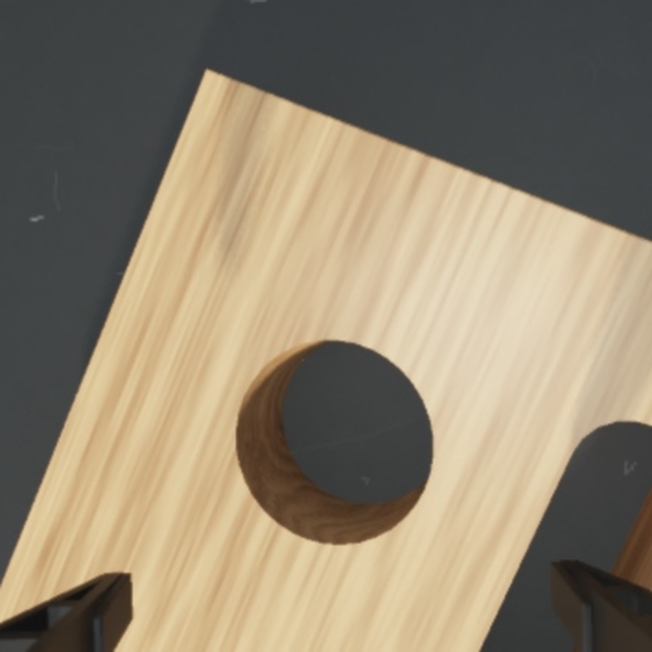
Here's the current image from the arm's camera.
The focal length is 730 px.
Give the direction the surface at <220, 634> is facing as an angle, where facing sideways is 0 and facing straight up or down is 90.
90 degrees
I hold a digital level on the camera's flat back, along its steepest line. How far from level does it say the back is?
15 degrees
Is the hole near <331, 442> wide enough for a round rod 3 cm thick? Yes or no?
Yes
